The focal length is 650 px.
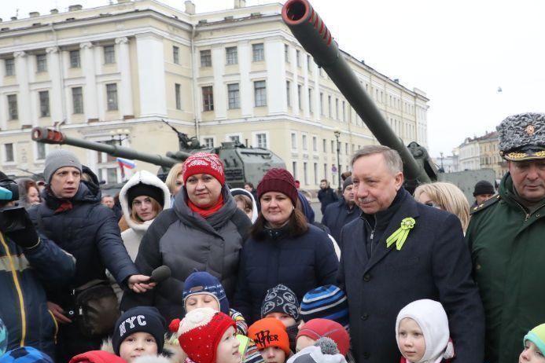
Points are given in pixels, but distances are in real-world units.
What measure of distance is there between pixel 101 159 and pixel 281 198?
49.2 meters

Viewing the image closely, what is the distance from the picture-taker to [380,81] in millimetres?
69608

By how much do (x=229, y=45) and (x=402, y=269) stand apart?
53.5 meters

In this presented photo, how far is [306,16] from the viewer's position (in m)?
3.24

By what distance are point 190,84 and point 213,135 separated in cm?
465

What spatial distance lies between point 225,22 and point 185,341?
54091mm

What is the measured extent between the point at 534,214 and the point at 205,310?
160cm

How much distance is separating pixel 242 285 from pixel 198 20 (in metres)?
54.7

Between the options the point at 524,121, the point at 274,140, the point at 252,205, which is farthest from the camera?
the point at 274,140

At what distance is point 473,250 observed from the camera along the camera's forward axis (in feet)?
10.3

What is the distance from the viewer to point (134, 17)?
171ft

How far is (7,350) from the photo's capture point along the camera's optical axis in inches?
139

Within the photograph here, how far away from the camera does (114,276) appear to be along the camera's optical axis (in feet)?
14.0

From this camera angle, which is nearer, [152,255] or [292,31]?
[292,31]

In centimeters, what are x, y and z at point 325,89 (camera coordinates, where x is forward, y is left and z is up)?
(6128, -501, 864)

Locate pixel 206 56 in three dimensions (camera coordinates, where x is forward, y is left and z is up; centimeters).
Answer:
(5641, 546, 1047)

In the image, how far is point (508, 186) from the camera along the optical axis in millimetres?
3050

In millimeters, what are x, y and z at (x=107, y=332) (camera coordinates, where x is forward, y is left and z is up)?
(4206, 1045, -968)

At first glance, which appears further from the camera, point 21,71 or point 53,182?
point 21,71

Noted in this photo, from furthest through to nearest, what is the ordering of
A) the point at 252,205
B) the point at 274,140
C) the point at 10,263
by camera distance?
the point at 274,140 → the point at 252,205 → the point at 10,263

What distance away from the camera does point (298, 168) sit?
54.6m

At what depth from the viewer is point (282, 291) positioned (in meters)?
3.80

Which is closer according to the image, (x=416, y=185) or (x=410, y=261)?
(x=410, y=261)
